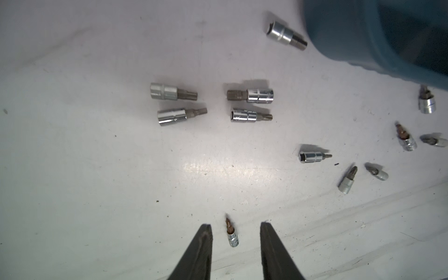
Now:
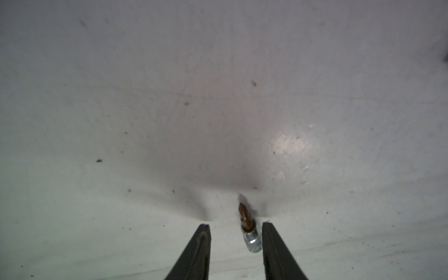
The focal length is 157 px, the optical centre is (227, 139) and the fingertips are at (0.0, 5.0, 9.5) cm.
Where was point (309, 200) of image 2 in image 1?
[261, 213]
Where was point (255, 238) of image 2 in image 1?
[234, 237]
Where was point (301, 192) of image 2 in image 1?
[256, 209]
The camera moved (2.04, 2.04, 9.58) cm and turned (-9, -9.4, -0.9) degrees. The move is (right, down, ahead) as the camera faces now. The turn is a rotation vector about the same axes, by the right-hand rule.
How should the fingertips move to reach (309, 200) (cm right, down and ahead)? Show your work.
Same point in image 1: (261, 213)
Lens distortion: small
With the camera's turn undone = (261, 213) rotated by (9, 9.4, 0.9) degrees = (285, 188)
Disparity in x = 285 − 309 = -24 px
Pixels from centre = 285 − 227 = 58 px
Depth = (focal length × move right − pixels from centre × move ahead) / disparity = (157 × 2.04 − 58 × 9.58) / (-24) = (320.28 − 555.64) / (-24) = -235.36 / (-24) = 9.8 cm
Right of the camera ≈ 5.1 cm
Down from the camera ≈ 3.6 cm
From the fingertips = (right, down, depth) − fingertips = (5.1, 3.6, 9.8) − (0.0, 5.0, 9.5) = (5.1, -1.4, 0.3) cm
If I closed now, would that point be between the fingertips? no
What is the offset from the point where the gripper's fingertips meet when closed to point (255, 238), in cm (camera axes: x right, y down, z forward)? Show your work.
Same point in image 1: (234, 237)
Lens distortion: small, but non-square pixels can throw off triangulation
Estimated depth ≈ 10.5 cm
Right of the camera ≈ 1.8 cm
Down from the camera ≈ 6.2 cm
From the fingertips = (right, down, depth) − fingertips = (1.8, 6.2, 10.5) − (0.0, 5.0, 9.5) = (1.8, 1.2, 1.0) cm
If I closed now, would that point be between the fingertips? maybe
